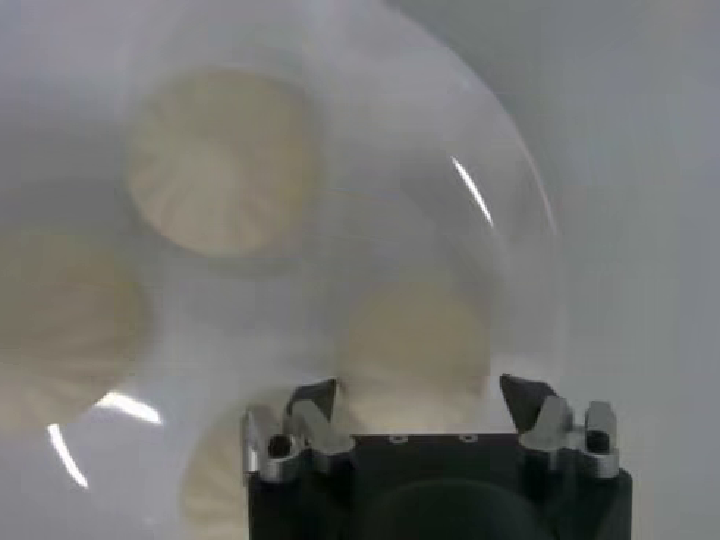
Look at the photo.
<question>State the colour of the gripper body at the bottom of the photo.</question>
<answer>The gripper body is black.</answer>
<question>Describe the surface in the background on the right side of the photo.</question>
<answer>It is a plain, smooth grey surface.</answer>
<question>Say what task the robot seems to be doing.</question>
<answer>The gripper seems to be reaching for one of the round, pale, pleated items, which may be buns or dumplings, though the photo doesn't show it holding one.</answer>
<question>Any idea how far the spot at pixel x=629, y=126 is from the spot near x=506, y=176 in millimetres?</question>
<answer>92</answer>
